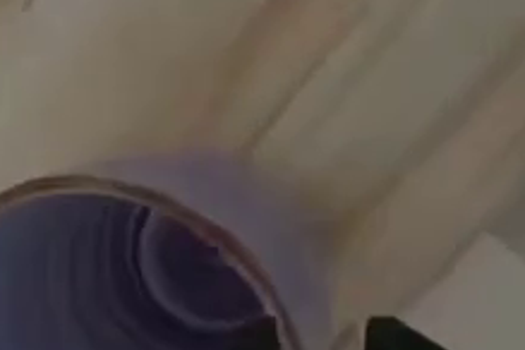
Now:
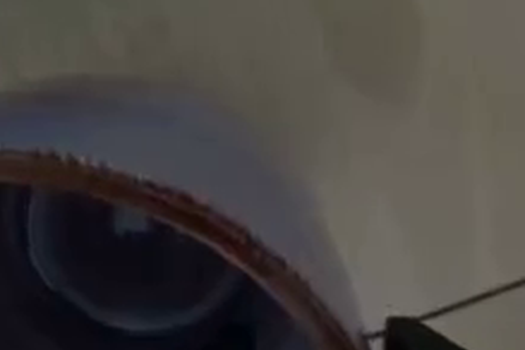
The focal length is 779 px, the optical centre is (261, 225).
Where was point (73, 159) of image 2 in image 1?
moved
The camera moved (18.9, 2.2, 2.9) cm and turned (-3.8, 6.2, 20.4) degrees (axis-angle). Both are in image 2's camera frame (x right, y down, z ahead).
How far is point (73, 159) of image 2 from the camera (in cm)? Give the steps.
Same point in image 1: it moved, so can't triangulate
Depth ≈ 8.0 cm
